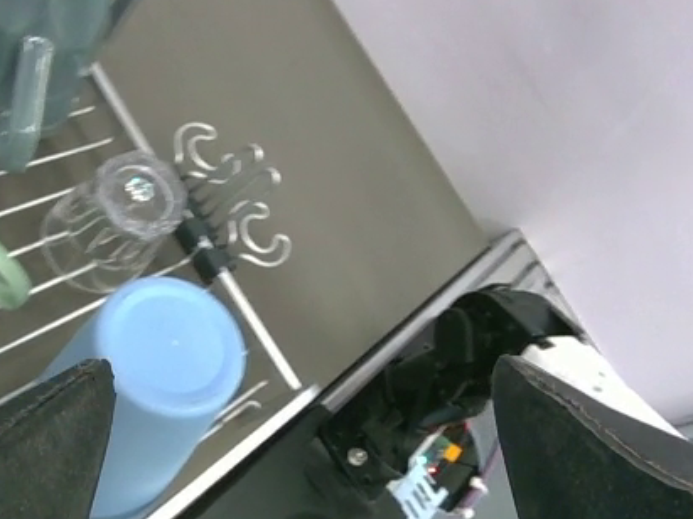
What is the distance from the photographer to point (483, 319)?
460mm

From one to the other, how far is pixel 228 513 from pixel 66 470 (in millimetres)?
326

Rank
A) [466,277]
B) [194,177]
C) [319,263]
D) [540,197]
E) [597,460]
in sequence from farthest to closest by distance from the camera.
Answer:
1. [540,197]
2. [466,277]
3. [319,263]
4. [194,177]
5. [597,460]

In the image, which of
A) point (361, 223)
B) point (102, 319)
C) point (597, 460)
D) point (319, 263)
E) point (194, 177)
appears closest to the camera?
point (597, 460)

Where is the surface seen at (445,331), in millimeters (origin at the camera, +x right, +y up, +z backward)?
(70, -52, -476)

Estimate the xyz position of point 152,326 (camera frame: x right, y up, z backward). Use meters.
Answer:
(-0.073, -0.025, -0.244)

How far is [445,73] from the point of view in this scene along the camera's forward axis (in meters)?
0.76

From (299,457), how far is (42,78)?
300 mm

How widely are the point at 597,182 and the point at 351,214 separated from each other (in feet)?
0.93

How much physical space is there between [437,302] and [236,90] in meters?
0.27

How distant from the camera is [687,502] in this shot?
0.247ft

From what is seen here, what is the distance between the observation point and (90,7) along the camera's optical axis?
0.32 meters

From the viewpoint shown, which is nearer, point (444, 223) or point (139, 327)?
point (139, 327)

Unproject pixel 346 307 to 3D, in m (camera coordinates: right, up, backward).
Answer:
(-0.001, -0.041, -0.562)

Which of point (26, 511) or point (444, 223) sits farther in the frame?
point (444, 223)

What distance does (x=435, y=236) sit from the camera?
68.9 cm

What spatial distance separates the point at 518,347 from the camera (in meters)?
0.44

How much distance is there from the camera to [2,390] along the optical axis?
14.05 inches

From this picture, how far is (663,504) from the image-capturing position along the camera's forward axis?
80 millimetres

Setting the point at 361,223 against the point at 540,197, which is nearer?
the point at 361,223

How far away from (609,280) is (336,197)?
1.133ft

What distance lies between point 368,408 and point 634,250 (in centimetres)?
38.5

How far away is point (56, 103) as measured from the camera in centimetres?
36.0
